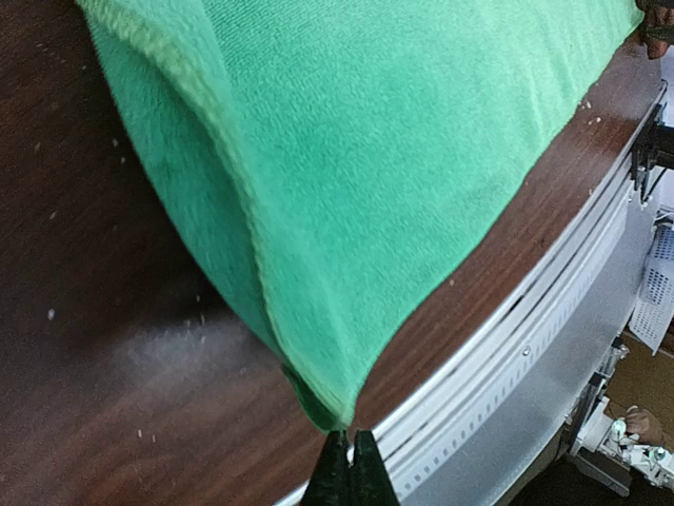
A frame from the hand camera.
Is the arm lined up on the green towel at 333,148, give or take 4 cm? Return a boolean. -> False
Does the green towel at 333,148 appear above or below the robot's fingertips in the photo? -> In the photo, the green towel at 333,148 is above the robot's fingertips.
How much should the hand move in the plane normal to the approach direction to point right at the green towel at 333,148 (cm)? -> Shift 0.6 cm to the left and 7.4 cm up.
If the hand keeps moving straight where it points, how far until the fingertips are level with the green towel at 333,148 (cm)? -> The green towel at 333,148 is 6.4 cm ahead.
